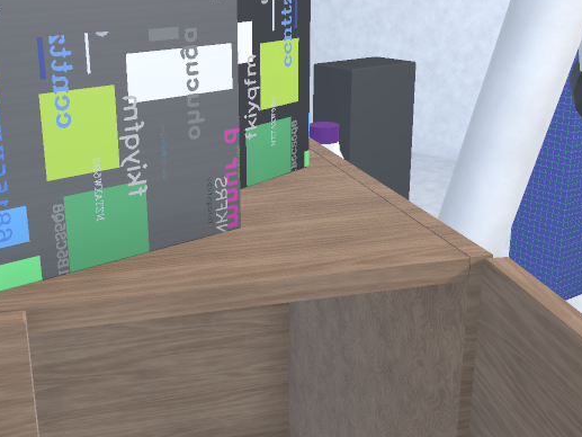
1. Which has the larger depth value, the surface at (x=193, y=321) or the surface at (x=530, y=194)?
The surface at (x=530, y=194).
2. What is the depth value of the surface at (x=74, y=55)? No need to be exact. Say it as you would aloud.
Thirty-seven centimetres.
3. does the surface at (x=456, y=192) sit closer to the lens than the surface at (x=137, y=436) does
Write 1 for yes and 0 for no.
1
4. Give an estimate of the distance between the surface at (x=137, y=436) and the surface at (x=251, y=105). No need to be exact. Say it as you would aloud.
Thirty-seven centimetres.
5. From the camera's point of view, is the surface at (x=251, y=105) or the surface at (x=95, y=364) farther away?
The surface at (x=95, y=364).
6. The surface at (x=74, y=55) from the surface at (x=193, y=321), distance? No need to be exact. Say it as you would aloud.
Forty centimetres.
7. Tell me how far it is between the surface at (x=95, y=364) and the surface at (x=456, y=192). No need to be exact. Say it as you would aloud.
Thirty-five centimetres.
